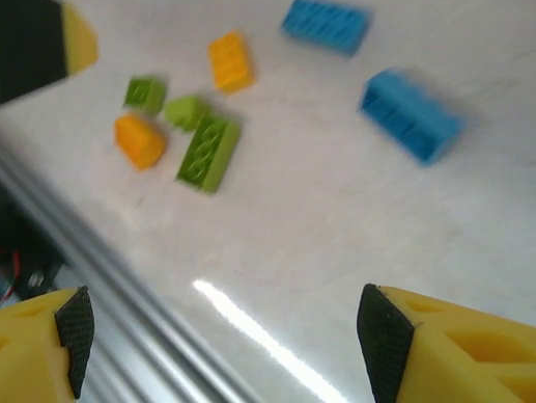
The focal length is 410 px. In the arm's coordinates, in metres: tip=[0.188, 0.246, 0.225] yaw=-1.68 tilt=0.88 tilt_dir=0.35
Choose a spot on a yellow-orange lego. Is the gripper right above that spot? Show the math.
Yellow-orange lego: at (228, 54)
Spot straight below the gripper: (374, 291)
Error right in the image ≈ -0.096 m
Error up in the image ≈ 0.199 m
Image right, in the arm's axes = (cos(yaw), sin(yaw)) = (cos(-1.68), sin(-1.68)) = (-0.109, -0.994)
Image up, in the arm's axes = (-sin(yaw), cos(yaw)) = (0.994, -0.109)
Move = error right × image right + error up × image up = -0.096 × (-0.109, -0.994) + 0.199 × (0.994, -0.109) = (0.208, 0.074) m
Goal = tip + move = (0.188, 0.246) + (0.208, 0.074) = (0.396, 0.320) m
Length of the move = √(0.208² + 0.074²) = 0.221 m
Lined up (within 0.02 m)? 0.221 ≥ 0.02, so no
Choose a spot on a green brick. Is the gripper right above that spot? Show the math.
Green brick: at (213, 145)
Spot straight below the gripper: (374, 291)
Error right in the image ≈ -0.115 m
Error up in the image ≈ 0.118 m
Image right, in the arm's axes = (cos(yaw), sin(yaw)) = (cos(-1.68), sin(-1.68)) = (-0.109, -0.994)
Image up, in the arm's axes = (-sin(yaw), cos(yaw)) = (0.994, -0.109)
Move = error right × image right + error up × image up = -0.115 × (-0.109, -0.994) + 0.118 × (0.994, -0.109) = (0.130, 0.101) m
Goal = tip + move = (0.188, 0.246) + (0.130, 0.101) = (0.318, 0.347) m
Length of the move = √(0.130² + 0.101²) = 0.165 m
Lined up (within 0.02 m)? 0.165 ≥ 0.02, so no
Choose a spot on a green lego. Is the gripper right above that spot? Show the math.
Green lego: at (185, 111)
Spot straight below the gripper: (374, 291)
Error right in the image ≈ -0.134 m
Error up in the image ≈ 0.148 m
Image right, in the arm's axes = (cos(yaw), sin(yaw)) = (cos(-1.68), sin(-1.68)) = (-0.109, -0.994)
Image up, in the arm's axes = (-sin(yaw), cos(yaw)) = (0.994, -0.109)
Move = error right × image right + error up × image up = -0.134 × (-0.109, -0.994) + 0.148 × (0.994, -0.109) = (0.162, 0.117) m
Goal = tip + move = (0.188, 0.246) + (0.162, 0.117) = (0.350, 0.363) m
Length of the move = √(0.162² + 0.117²) = 0.200 m
Lined up (within 0.02 m)? 0.200 ≥ 0.02, so no
